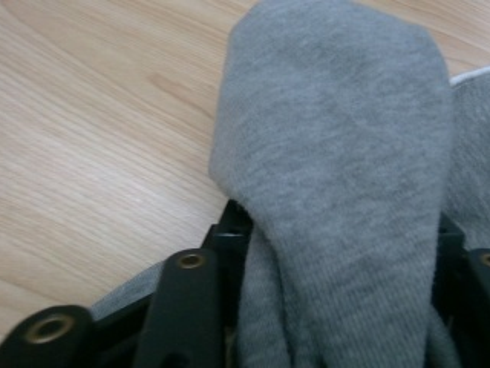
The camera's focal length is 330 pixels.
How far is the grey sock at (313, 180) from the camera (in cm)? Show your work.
True size ≈ 5.9 cm
Edge pixels: (210, 168), (439, 196)
Size in the image = √((439 - 210)² + (196 - 168)²) = 231 px
Depth = focal length · true size / size in the image = 330 · 5.9 / 231 = 8.4 cm
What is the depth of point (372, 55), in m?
0.09
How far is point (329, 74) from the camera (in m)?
0.09
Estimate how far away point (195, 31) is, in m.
0.18
